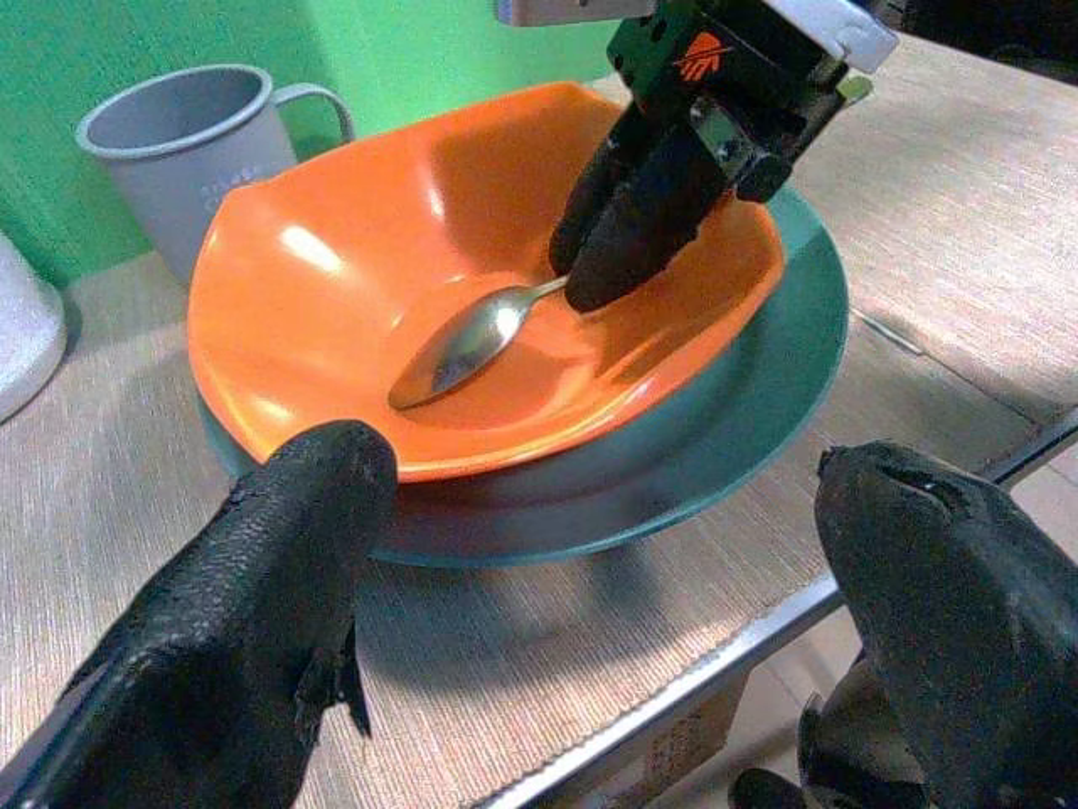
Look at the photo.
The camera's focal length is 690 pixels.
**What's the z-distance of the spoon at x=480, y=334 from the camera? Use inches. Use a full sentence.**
In this image, the depth of the spoon at x=480, y=334 is roughly 9.8 inches.

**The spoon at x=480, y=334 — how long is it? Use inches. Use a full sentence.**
The length of the spoon at x=480, y=334 is about 2.7 inches.

